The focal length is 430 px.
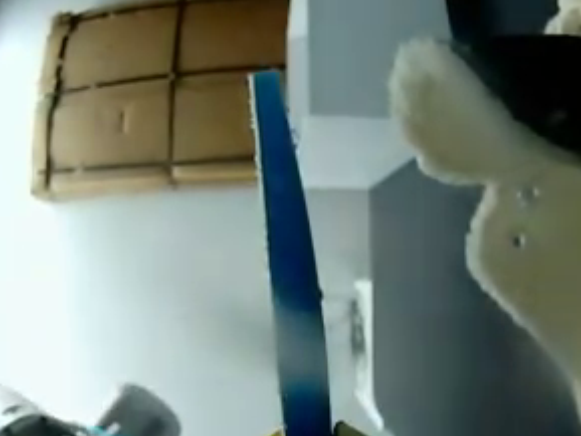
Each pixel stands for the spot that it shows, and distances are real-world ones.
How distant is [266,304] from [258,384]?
31.7 centimetres

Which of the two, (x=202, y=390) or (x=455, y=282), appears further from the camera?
(x=202, y=390)

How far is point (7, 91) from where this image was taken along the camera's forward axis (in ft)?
5.352

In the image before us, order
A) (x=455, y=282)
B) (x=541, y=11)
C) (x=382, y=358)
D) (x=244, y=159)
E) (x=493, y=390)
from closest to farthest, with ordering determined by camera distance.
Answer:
(x=541, y=11) < (x=493, y=390) < (x=455, y=282) < (x=382, y=358) < (x=244, y=159)

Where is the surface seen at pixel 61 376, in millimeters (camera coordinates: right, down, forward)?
(-984, 633, 1517)

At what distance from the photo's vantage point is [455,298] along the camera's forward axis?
37.8 cm

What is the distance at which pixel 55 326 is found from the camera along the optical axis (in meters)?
1.538

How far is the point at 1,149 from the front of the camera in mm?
1608

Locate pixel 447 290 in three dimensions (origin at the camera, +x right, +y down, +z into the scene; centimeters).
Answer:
(15.6, 7.0, 39.8)

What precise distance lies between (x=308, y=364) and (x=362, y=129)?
0.340 metres

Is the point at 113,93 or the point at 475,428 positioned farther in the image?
the point at 113,93

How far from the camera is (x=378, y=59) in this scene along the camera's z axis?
362 millimetres

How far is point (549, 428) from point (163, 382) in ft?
5.109

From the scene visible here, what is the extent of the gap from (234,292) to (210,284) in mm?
96

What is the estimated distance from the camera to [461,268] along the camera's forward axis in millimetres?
365

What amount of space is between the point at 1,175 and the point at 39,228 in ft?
1.139

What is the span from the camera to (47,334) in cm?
153.6

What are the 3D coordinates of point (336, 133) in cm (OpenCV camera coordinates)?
(4.4, -8.3, 40.8)

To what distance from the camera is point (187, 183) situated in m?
1.492

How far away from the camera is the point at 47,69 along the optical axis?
1.495 m

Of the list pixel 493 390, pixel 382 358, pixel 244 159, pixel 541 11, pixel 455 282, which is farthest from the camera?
pixel 244 159

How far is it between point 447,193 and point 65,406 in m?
1.773

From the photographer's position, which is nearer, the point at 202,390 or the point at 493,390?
the point at 493,390
